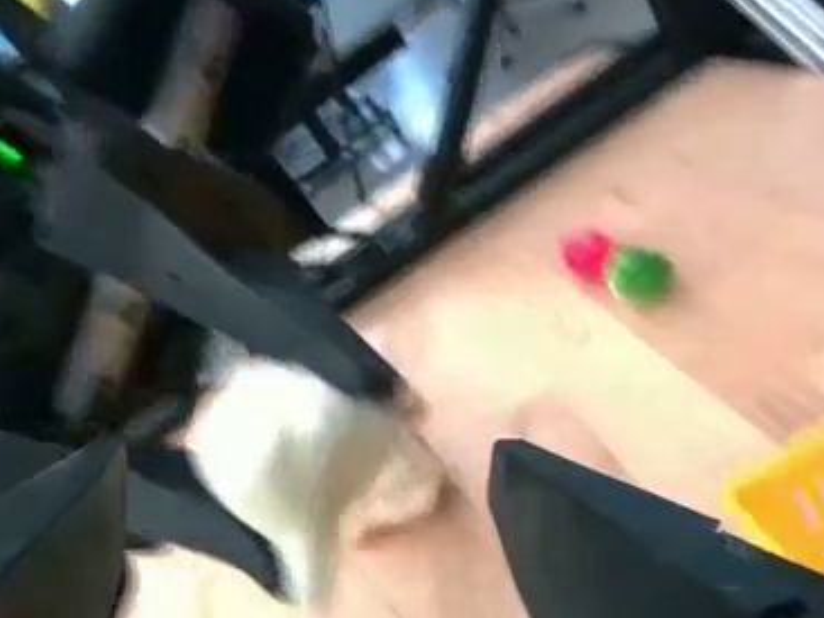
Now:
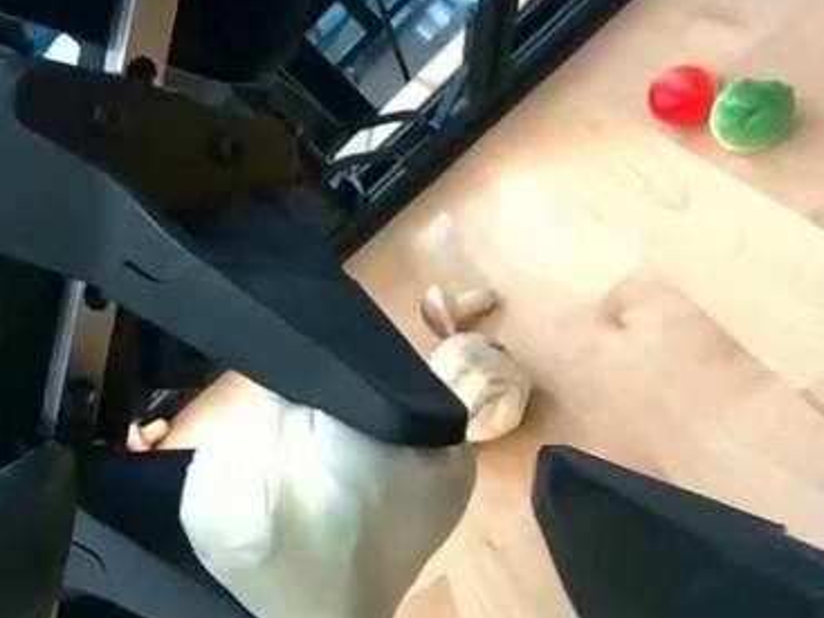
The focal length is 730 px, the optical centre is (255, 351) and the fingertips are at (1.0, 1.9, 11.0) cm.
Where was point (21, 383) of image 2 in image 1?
[40, 376]
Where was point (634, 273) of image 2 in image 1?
[538, 393]
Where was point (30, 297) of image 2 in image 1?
[60, 308]
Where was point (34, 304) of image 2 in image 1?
[62, 314]
